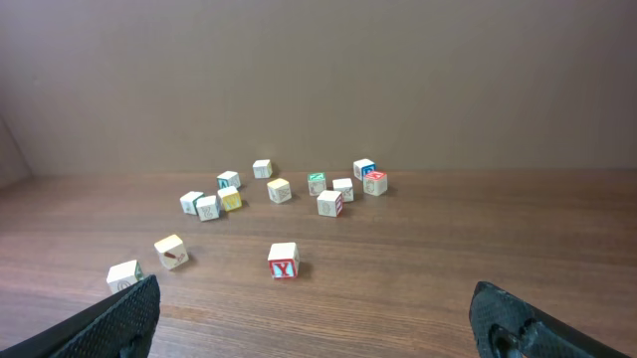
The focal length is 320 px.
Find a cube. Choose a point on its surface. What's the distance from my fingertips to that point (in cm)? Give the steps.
Where the fingertips would meet: at (314, 296), depth ≈ 9.5 cm
Cube: at (284, 260), depth ≈ 37.5 cm
Forward = object depth − fingertip depth = 37.5 − 9.5 = 28.0 cm
Right of the fingertips ≈ -3.6 cm
Down from the fingertips ≈ 6.1 cm
Total distance = √(forward² + right² + down²) = √(28.0² + (-3.6)² + 6.1²) = 28.9 cm
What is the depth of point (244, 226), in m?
0.510
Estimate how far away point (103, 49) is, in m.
0.668
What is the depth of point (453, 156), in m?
0.588
